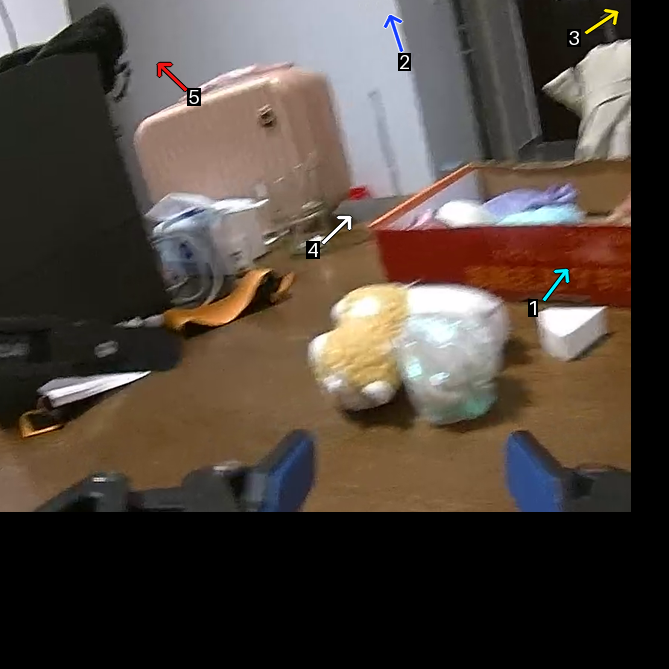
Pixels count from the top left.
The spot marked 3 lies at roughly 385 cm from the camera.
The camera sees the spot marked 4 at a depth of 84 cm.
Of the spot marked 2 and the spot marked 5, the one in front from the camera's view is the spot marked 2.
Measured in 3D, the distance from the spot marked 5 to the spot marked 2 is 185 cm.
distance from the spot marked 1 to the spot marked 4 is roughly 48 cm
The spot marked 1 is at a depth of 39 cm.
